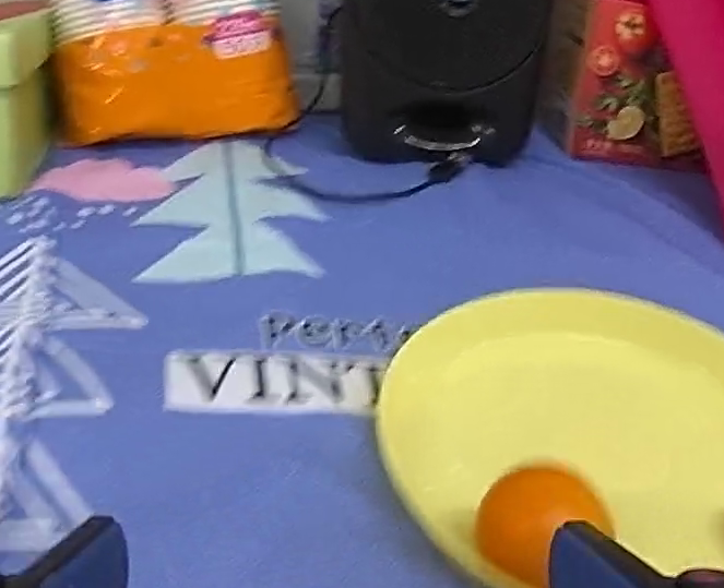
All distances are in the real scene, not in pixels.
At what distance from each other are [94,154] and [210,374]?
22.2 centimetres

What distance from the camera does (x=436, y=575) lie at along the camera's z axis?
24.7 centimetres

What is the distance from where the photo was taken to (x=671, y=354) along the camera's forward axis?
0.357 meters

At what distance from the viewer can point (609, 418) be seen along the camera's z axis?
0.322 m

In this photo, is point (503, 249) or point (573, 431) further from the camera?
point (503, 249)

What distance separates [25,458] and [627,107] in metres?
0.428

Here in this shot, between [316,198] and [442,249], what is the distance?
8.0 cm

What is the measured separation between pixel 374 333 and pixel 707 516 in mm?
160

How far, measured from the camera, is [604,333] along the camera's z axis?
1.204ft

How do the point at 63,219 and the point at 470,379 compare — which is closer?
the point at 470,379

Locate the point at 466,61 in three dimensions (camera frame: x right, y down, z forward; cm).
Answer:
(6.3, -13.9, 47.1)

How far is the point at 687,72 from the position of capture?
45.9 cm

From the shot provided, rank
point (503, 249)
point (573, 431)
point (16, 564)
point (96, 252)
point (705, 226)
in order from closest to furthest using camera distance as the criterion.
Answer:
point (16, 564) → point (573, 431) → point (96, 252) → point (503, 249) → point (705, 226)

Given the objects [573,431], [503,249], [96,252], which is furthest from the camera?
[503,249]

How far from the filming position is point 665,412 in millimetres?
330

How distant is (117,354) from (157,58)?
0.220 meters

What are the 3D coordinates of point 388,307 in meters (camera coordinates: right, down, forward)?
(0.012, 0.006, 0.373)

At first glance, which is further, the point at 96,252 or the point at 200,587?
the point at 96,252

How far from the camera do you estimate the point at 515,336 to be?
360 millimetres

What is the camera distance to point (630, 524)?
0.894 ft

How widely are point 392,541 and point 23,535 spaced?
0.396 feet

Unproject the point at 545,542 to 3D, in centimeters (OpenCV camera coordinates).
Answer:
(5.5, 7.3, 23.0)

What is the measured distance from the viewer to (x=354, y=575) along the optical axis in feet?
0.799
